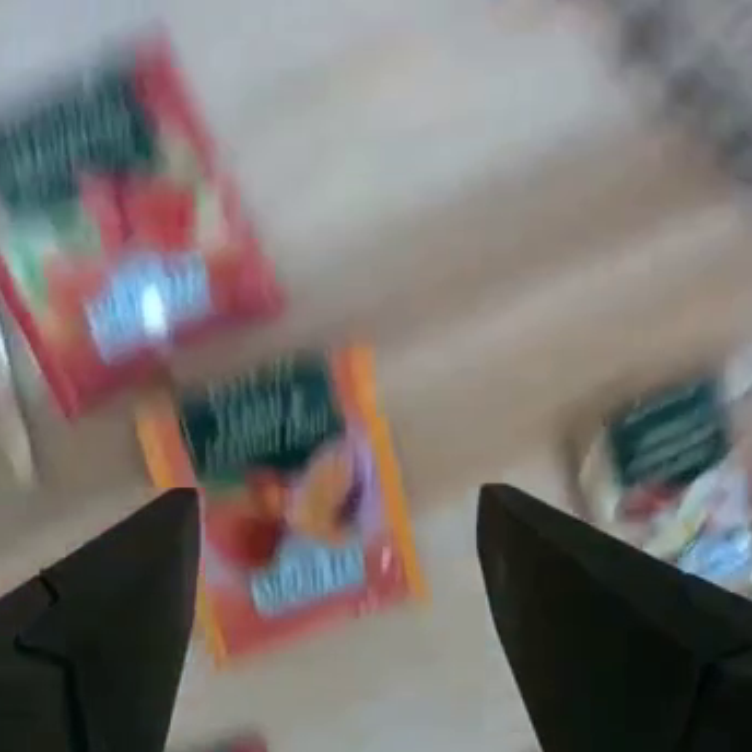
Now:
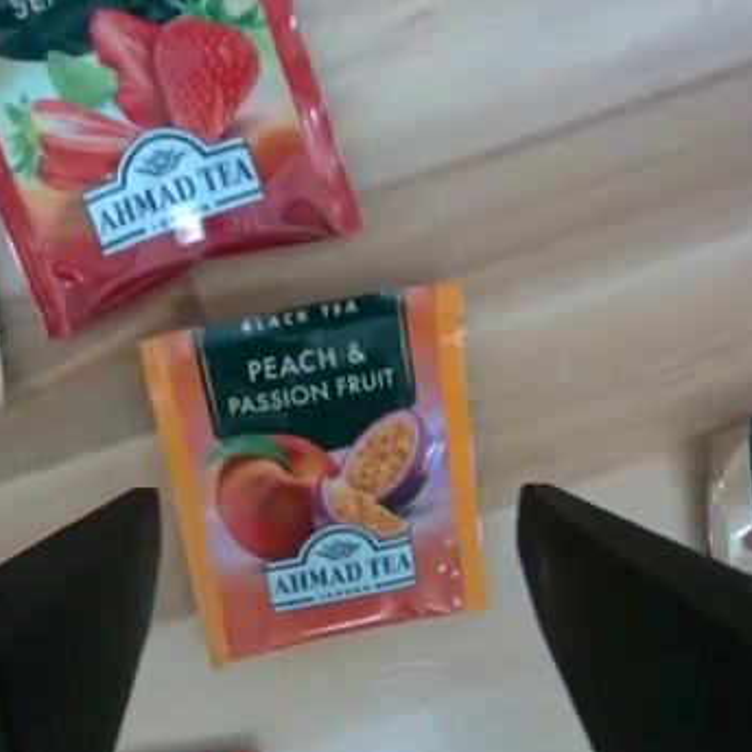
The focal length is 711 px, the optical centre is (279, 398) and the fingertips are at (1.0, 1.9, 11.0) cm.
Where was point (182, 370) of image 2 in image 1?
[167, 428]
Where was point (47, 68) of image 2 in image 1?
[47, 219]
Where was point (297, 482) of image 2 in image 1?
[264, 507]
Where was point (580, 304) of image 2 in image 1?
[459, 345]
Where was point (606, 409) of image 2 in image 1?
[493, 420]
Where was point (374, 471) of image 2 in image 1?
[323, 492]
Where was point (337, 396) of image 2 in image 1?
[287, 436]
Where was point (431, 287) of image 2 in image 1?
[347, 347]
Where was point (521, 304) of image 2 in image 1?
[414, 350]
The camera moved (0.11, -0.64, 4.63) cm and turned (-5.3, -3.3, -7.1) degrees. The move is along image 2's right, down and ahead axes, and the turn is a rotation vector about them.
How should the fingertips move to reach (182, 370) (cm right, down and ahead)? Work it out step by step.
Match in image 1: (167, 428)
Lens distortion: small
Without the rotation = (167, 428) rotated by (5.3, 3.3, 7.1) degrees = (210, 351)
Shift in x = 210 - 182 = 28 px
Pixels from centre = 210 - 279 = -69 px
Depth = (focal length * move right - pixels from centre * move ahead) / shift = (711 * 0.11 - (-69) * 4.63) / 28 = (78.21 - (-319.47)) / 28 = 397.68 / 28 = 14.2 cm
Right of the camera = (x - centre x) * depth / focal length = (182 - 279) * 14.2 / 711 = -1.9 cm
Down from the camera = (y - centre y) * depth / focal length = (370 - 398) * 14.2 / 711 = -0.6 cm
Offset = (right, down, depth) - fingertips = (-1.9, -0.6, 14.2) - (1.0, 1.9, 11.0) = (-2.9, -2.5, 3.2) cm
Between the fingers? no
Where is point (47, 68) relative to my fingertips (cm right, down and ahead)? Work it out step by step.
Match in image 1: (47, 219)
Lens distortion: small
Without the rotation = (47, 219) rotated by (5.3, 3.3, 7.1) degrees = (113, 125)
Shift in x = 113 - 47 = 66 px
Pixels from centre = 113 - 279 = -166 px
Depth = (focal length * move right - pixels from centre * move ahead) / shift = (711 * 0.11 - (-166) * 4.63) / 66 = (78.21 - (-768.58)) / 66 = 846.79 / 66 = 12.8 cm
Right of the camera = (x - centre x) * depth / focal length = (47 - 279) * 12.8 / 711 = -4.2 cm
Down from the camera = (y - centre y) * depth / focal length = (68 - 398) * 12.8 / 711 = -5.9 cm
Offset = (right, down, depth) - fingertips = (-4.2, -5.9, 12.8) - (1.0, 1.9, 11.0) = (-5.2, -7.8, 1.8) cm
Between the fingers? no
